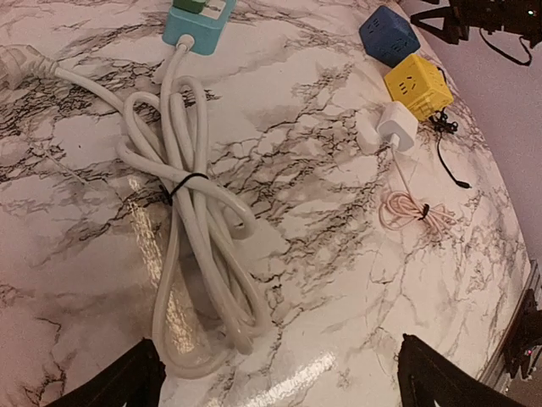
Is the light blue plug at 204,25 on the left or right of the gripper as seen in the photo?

Left

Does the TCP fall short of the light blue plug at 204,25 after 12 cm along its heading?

Yep

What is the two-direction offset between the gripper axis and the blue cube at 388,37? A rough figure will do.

Right: 15 cm and up: 16 cm

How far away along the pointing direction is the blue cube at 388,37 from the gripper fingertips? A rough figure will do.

32 cm

